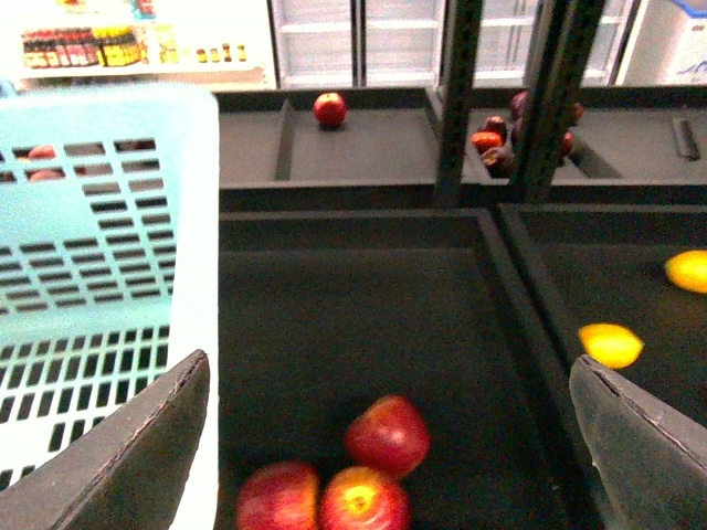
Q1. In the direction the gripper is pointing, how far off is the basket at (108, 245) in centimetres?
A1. About 22.2 cm

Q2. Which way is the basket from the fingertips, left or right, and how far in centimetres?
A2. Left by 19.7 cm

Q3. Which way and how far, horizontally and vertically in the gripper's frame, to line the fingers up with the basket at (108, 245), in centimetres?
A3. Left by 19.7 cm and down by 8.2 cm

